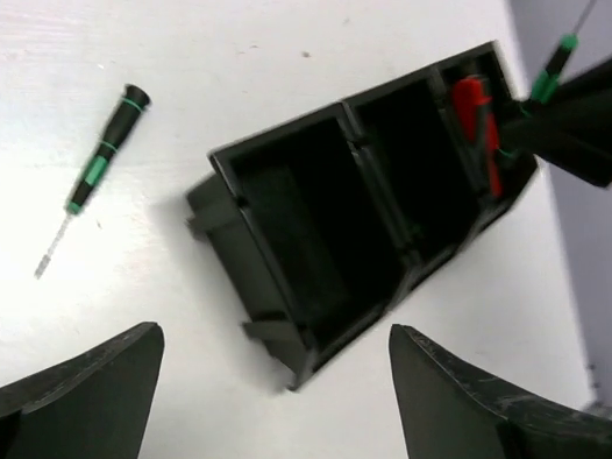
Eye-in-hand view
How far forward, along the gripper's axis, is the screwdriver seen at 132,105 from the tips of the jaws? approximately 213 mm
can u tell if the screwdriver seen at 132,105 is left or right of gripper left
